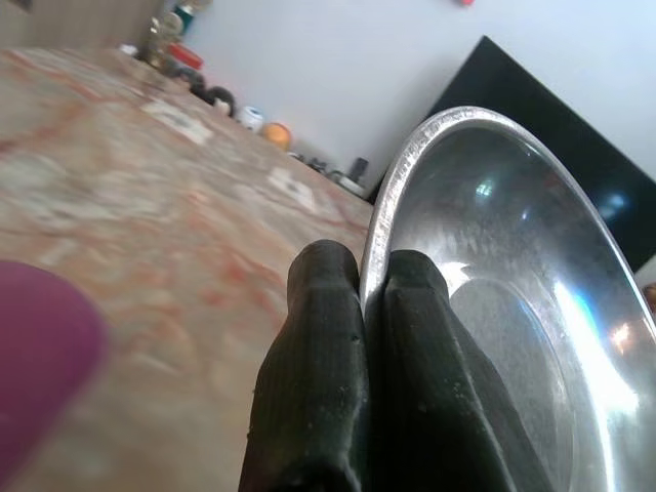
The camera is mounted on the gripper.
The photo places pixel <167, 190> at a depth of 467 mm.
The photo places pixel <443, 238> at a depth of 160 mm.
The photo places pixel <169, 203> at a depth of 447 mm.
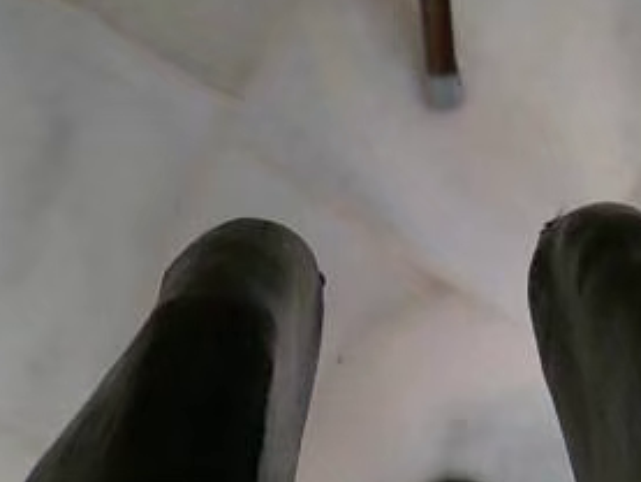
The photo places pixel <401, 464> at a depth of 639 mm.
The photo places pixel <378, 434> at a depth of 643 mm.
The photo places pixel <630, 123> at a depth of 654 mm.
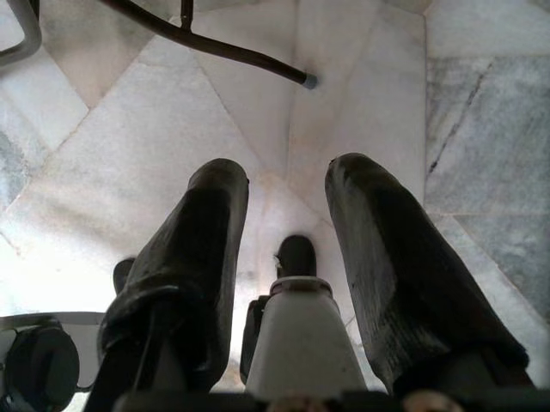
The photo places pixel <447, 141> at a depth of 645 mm.
The photo places pixel <170, 166> at a depth of 670 mm.
The photo places pixel <23, 98> at a depth of 698 mm.
